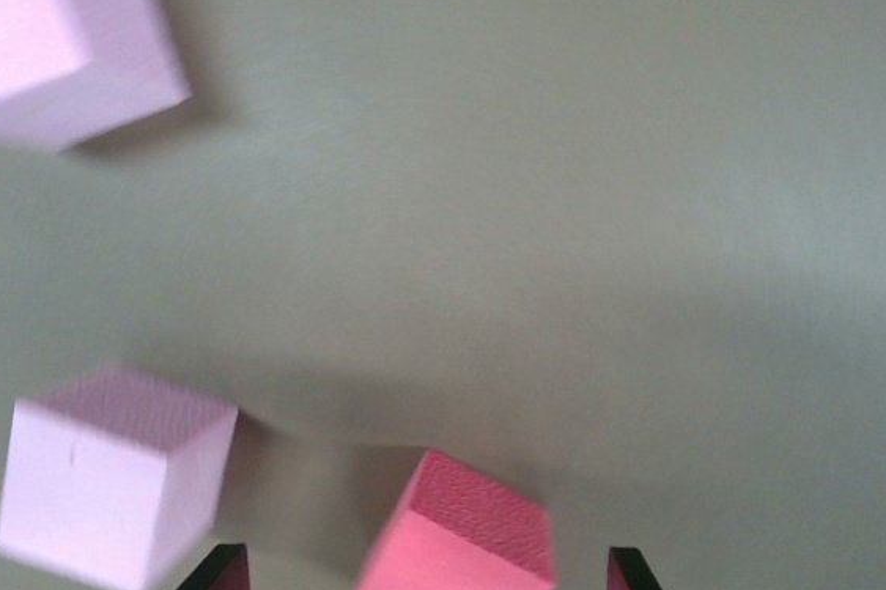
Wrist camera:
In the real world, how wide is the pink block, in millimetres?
86 mm

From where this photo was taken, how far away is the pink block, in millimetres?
222 mm

